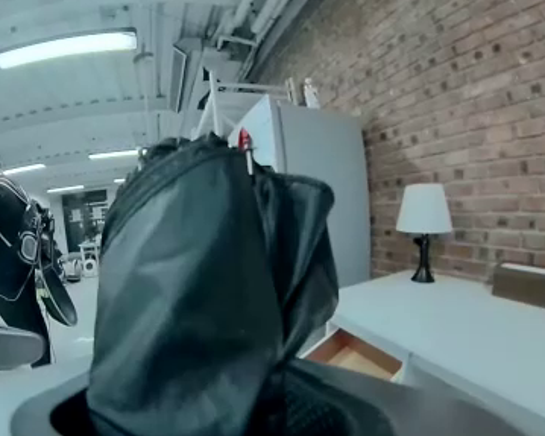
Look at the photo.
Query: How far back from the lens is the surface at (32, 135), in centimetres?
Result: Roughly 234.5cm.
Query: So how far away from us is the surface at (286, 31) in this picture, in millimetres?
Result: Roughly 1736mm.
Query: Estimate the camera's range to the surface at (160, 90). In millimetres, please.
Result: Roughly 2683mm.
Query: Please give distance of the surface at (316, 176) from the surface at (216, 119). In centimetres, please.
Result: Roughly 77.3cm.
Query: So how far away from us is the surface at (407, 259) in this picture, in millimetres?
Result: Roughly 1090mm.
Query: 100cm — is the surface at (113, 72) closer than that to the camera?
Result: No.
